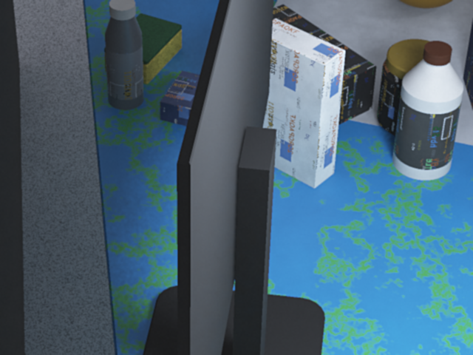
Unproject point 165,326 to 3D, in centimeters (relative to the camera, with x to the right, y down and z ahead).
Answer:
(-7.0, 14.6, 126.7)

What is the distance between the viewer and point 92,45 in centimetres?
166.2

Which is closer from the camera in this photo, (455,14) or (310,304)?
(310,304)

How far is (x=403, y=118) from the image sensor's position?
4.710 feet

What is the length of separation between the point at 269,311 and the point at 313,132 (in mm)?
224

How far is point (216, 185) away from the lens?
2.885 feet

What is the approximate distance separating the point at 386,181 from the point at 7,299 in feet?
1.830

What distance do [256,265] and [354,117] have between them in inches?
19.53

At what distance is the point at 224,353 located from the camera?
4.073ft

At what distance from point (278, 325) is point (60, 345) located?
35.60 inches

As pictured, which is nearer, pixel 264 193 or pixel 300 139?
pixel 264 193

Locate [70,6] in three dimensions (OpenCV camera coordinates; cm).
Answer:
(-37.2, -38.4, 290.0)

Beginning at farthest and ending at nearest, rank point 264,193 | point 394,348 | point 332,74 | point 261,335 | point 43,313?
1. point 43,313
2. point 332,74
3. point 394,348
4. point 261,335
5. point 264,193

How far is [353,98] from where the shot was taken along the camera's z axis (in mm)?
1532

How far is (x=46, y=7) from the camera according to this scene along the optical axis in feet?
9.499

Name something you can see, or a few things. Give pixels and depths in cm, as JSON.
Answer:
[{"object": "box", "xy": [304, 103], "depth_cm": 139.3}]

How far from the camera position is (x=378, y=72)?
5.347 ft

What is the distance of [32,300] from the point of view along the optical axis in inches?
85.88
